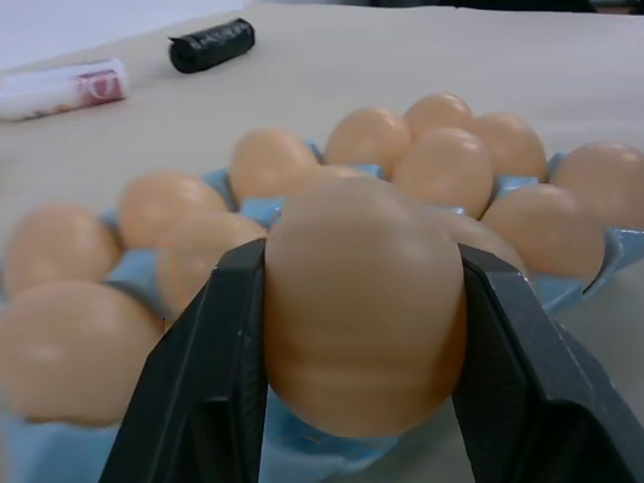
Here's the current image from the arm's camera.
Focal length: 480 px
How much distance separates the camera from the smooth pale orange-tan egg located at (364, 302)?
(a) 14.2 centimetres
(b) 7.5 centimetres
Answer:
(b) 7.5 centimetres
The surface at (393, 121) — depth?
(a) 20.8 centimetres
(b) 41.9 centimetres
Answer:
(a) 20.8 centimetres
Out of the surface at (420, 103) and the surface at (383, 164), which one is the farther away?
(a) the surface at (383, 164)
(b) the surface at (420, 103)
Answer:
(b) the surface at (420, 103)
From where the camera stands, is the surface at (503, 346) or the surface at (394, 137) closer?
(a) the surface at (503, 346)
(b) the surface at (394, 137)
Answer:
(a) the surface at (503, 346)
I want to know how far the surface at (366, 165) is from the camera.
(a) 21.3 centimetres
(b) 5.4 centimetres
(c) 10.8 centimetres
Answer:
(a) 21.3 centimetres
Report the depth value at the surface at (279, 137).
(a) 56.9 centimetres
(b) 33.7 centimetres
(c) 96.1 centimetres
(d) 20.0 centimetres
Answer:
(d) 20.0 centimetres
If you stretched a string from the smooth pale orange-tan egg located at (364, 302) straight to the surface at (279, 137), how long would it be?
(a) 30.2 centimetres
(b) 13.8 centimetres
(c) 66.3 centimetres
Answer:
(b) 13.8 centimetres
